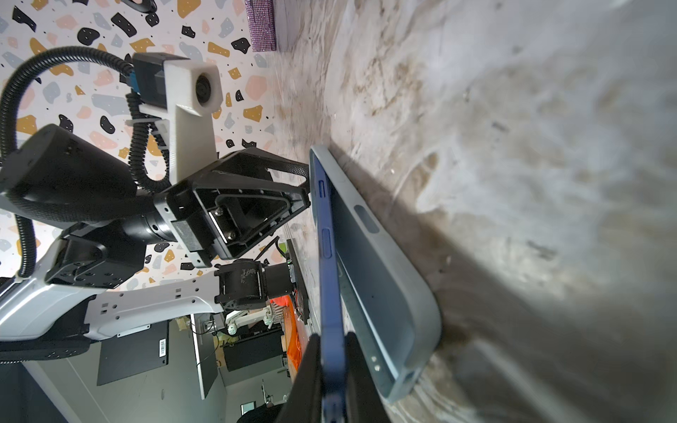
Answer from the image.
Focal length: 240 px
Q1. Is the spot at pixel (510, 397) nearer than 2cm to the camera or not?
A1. Nope

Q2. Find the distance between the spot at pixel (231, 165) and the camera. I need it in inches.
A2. 8in

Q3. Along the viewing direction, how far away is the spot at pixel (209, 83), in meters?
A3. 0.18m

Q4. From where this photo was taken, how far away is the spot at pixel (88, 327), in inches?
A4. 14in

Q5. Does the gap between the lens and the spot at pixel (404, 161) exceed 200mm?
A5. Nope

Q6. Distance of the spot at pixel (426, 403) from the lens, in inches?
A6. 4in

